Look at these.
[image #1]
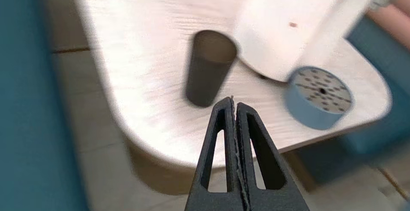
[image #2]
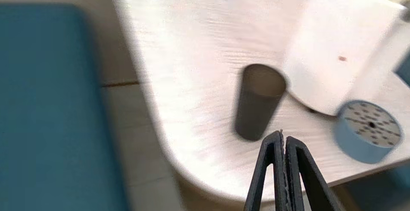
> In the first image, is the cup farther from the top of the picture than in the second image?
no
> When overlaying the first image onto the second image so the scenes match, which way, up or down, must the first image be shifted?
down
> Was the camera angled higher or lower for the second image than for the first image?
higher
